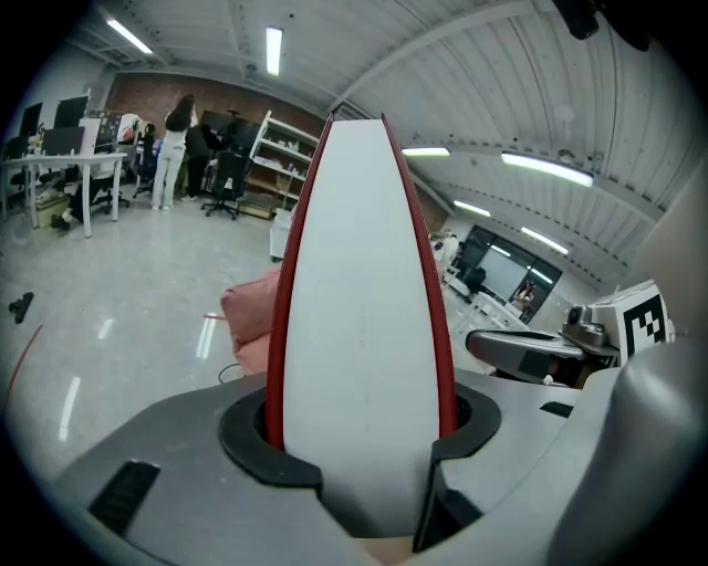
What's the distance from my viewpoint to the spot at [277, 152] (meters)? Roughly is fine. Leave out the unit.
Answer:
2.6
I want to know how far the spot at [229, 176] is from the camera. Answer in meters. Roughly is fine. Leave out the unit.
Answer:
1.8
Please tell me the depth of the spot at [436, 199] as seen from the camera. Answer in meters. Roughly is fine. Leave out the unit.
Answer:
4.9
What's the camera depth reading for the spot at [477, 234] (meters)? Roughly is fine. Leave out the unit.
Answer:
5.2
